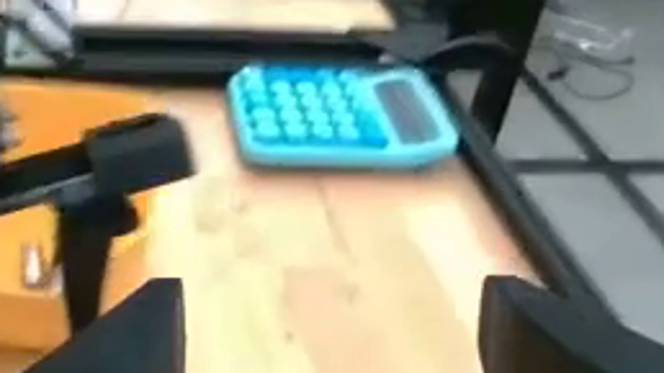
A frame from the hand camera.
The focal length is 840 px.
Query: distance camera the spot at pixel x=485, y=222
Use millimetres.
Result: 570
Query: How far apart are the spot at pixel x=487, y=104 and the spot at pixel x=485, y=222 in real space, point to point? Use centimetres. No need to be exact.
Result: 18
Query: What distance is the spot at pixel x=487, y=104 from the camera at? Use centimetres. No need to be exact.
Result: 72
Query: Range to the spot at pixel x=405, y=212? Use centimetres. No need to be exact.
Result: 56
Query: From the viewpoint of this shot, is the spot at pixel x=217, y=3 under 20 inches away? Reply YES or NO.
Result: NO
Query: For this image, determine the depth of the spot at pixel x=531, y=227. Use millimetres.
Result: 548
